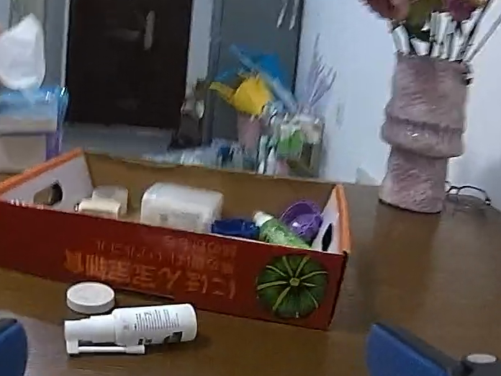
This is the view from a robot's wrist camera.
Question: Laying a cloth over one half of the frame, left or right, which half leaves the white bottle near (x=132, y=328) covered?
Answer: left

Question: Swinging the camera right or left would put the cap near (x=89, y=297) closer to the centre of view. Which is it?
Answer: left

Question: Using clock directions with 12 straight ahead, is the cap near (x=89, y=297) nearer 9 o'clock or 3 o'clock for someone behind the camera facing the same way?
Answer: 9 o'clock

